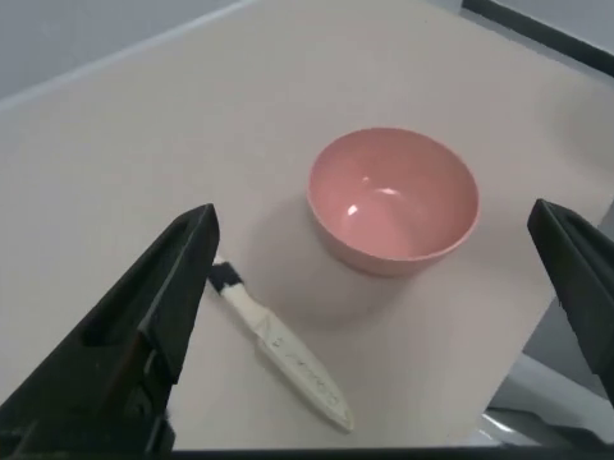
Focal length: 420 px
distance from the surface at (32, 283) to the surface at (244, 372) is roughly 20.5 centimeters
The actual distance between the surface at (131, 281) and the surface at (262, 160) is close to 38.6 centimeters.
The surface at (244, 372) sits 32.8 centimeters from the camera.
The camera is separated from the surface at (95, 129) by 49.8 centimeters.
